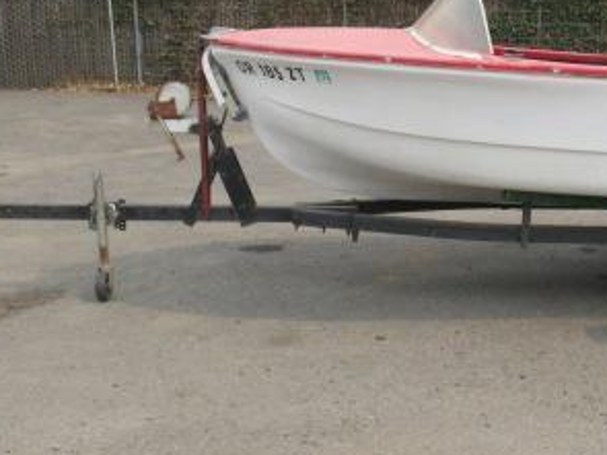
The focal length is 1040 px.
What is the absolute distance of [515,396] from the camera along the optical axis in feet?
15.5

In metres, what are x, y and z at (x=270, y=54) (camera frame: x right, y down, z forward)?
(-0.16, -0.89, 5.40)

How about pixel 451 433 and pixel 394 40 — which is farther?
pixel 394 40

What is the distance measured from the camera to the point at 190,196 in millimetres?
9033

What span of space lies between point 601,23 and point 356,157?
1063cm

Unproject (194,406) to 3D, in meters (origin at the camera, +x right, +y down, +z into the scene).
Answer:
(-0.48, 0.80, 4.77)

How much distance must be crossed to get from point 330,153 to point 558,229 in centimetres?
133

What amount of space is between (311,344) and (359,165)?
991 millimetres

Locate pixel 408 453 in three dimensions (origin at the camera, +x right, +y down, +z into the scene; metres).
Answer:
(0.43, 0.92, 4.20)

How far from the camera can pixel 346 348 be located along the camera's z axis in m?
5.42

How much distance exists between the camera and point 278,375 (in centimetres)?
509

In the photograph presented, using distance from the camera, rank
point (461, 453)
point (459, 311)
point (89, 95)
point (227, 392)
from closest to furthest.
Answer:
point (461, 453)
point (227, 392)
point (459, 311)
point (89, 95)

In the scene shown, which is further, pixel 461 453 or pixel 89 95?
pixel 89 95

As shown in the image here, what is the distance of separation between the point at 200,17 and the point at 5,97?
3.00 m

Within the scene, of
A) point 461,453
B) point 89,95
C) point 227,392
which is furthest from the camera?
point 89,95

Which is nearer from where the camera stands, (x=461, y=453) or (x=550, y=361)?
(x=461, y=453)

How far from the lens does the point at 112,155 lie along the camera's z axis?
36.7 ft

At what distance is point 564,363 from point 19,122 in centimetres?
972

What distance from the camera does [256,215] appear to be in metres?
5.92

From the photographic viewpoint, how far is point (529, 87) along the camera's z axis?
5.07 meters

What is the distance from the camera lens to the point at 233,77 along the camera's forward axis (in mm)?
5738

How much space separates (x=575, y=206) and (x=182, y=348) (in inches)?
88.5

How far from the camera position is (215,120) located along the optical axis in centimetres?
593
